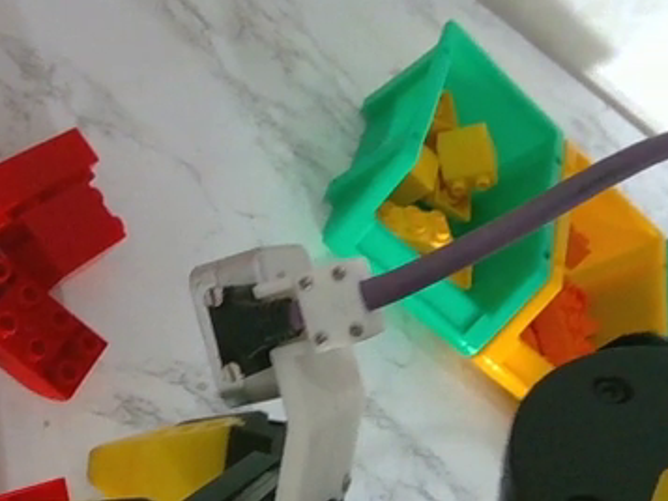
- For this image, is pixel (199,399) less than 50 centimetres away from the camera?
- yep
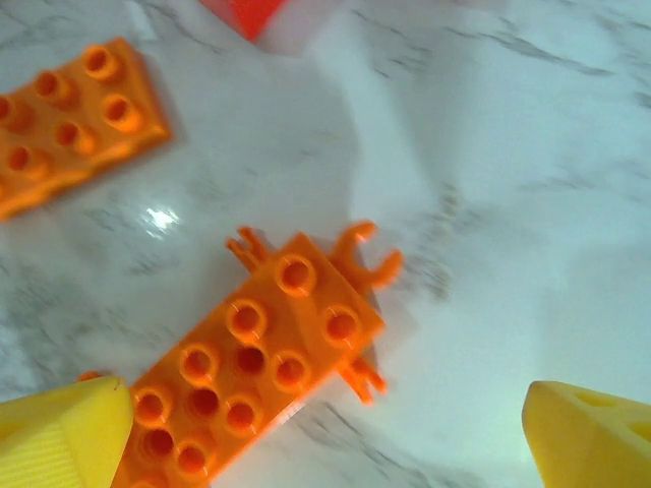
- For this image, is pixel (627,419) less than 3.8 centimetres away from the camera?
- nope
